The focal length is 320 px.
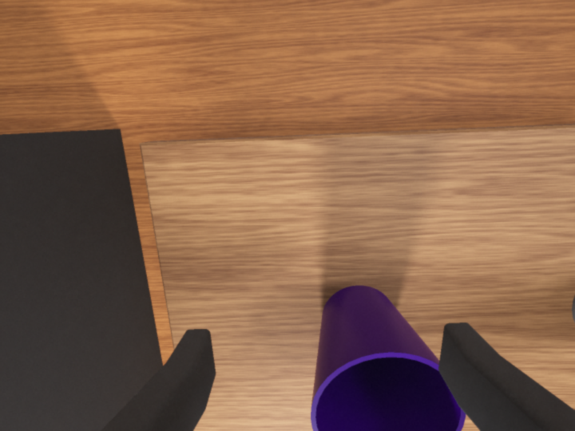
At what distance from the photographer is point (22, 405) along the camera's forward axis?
1.733 feet

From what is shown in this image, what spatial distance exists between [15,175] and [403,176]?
0.602 meters

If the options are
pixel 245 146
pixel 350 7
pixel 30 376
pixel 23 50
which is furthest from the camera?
pixel 23 50

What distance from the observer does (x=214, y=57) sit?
78.6 centimetres

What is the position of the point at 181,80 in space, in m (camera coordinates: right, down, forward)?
(-0.262, -0.335, 0.803)

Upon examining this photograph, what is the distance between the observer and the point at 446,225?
0.258 meters

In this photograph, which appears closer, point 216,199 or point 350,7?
point 216,199

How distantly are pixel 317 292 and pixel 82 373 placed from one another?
0.652 metres

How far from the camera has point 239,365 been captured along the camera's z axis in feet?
0.994

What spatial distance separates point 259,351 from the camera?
0.977ft

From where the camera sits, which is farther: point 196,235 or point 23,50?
point 23,50

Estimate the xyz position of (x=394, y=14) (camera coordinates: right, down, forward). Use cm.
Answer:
(24.8, -46.3, 74.7)

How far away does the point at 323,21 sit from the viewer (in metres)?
0.756

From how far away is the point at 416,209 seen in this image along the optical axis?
0.837 ft

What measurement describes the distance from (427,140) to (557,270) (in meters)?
0.157

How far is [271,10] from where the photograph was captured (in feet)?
2.471

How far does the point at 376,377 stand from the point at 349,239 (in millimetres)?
111
